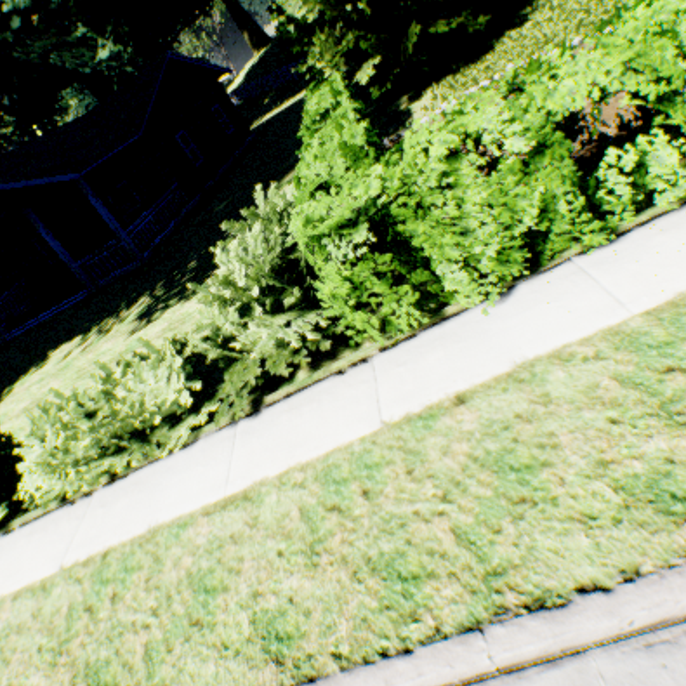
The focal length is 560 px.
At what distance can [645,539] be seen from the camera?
11.4ft

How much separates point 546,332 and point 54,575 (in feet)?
18.6

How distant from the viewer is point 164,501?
6.18m

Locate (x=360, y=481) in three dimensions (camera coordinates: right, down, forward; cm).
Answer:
(11, 111, 489)

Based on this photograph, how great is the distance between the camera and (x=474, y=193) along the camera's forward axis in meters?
5.29

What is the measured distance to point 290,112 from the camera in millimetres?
29493

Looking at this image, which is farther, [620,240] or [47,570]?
[47,570]

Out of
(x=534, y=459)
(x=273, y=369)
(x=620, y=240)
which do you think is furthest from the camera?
(x=273, y=369)

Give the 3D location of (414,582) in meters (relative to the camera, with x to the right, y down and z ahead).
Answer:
(0.42, 1.51, 3.97)

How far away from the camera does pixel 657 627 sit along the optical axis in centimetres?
327

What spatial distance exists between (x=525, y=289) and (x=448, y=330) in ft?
2.76

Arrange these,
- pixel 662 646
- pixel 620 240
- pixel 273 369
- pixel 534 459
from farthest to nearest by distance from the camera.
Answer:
pixel 273 369
pixel 620 240
pixel 534 459
pixel 662 646

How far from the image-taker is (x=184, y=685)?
168 inches

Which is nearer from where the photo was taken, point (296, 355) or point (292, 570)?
point (292, 570)

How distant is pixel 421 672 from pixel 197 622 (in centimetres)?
196

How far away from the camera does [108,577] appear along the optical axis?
5647mm

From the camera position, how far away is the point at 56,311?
19.1m

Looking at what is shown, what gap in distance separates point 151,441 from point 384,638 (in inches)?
166

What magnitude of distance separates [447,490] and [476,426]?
61 centimetres

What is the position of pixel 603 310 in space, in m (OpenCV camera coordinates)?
(2.14, -0.32, 4.98)

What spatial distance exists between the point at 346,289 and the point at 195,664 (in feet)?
11.5

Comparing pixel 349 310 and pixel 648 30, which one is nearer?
pixel 648 30

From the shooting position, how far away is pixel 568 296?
5.34 metres
